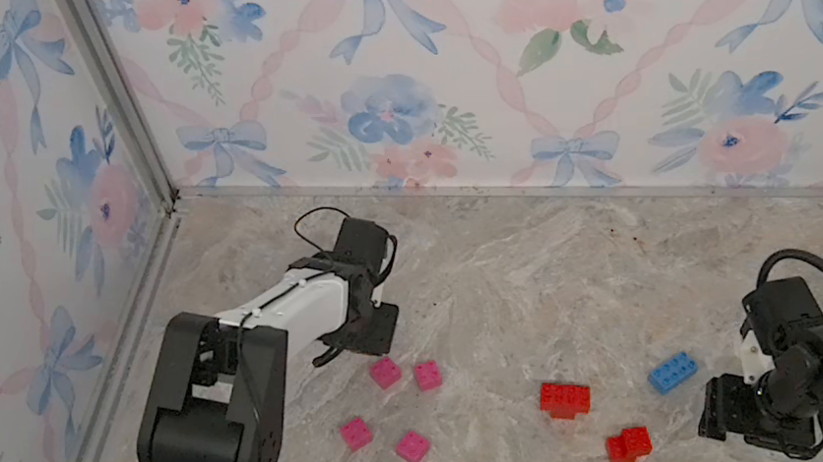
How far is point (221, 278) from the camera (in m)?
1.120
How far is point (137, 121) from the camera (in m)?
1.127
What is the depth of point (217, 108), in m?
1.137
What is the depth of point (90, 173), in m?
1.050
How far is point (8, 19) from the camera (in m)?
0.859
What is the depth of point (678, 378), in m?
0.992
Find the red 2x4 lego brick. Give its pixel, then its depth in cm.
(558, 400), 95.1 cm
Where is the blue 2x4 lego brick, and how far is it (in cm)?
(672, 373), 99.3 cm
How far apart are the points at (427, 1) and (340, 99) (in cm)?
21.6
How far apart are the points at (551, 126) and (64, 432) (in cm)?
82.9
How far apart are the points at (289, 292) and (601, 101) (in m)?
0.653
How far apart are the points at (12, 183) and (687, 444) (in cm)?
88.9
